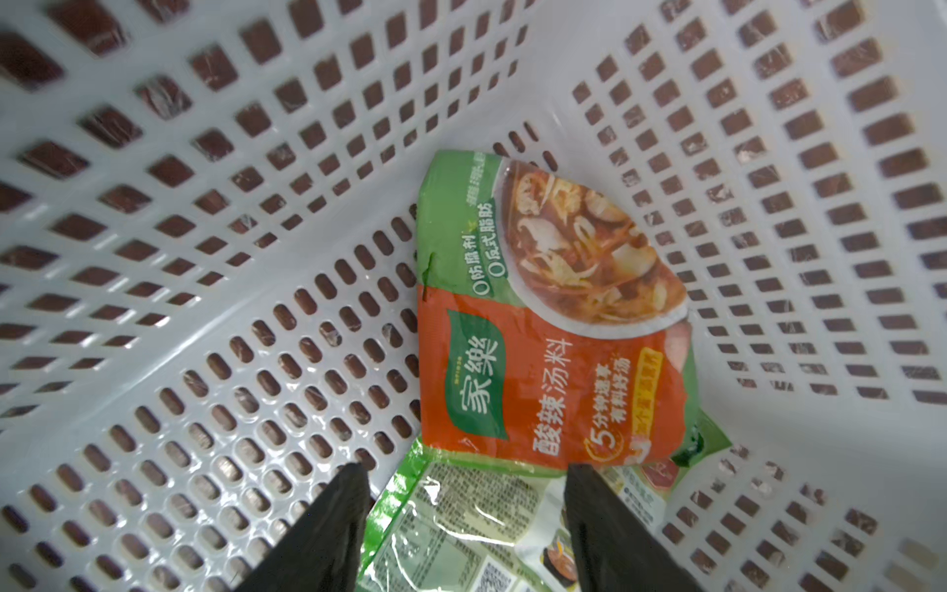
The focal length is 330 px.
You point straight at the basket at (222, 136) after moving 6 cm left and 8 cm up.
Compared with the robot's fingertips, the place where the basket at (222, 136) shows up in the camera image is higher.
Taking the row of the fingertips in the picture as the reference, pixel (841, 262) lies above it.
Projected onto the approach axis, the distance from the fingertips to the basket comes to 2 cm.
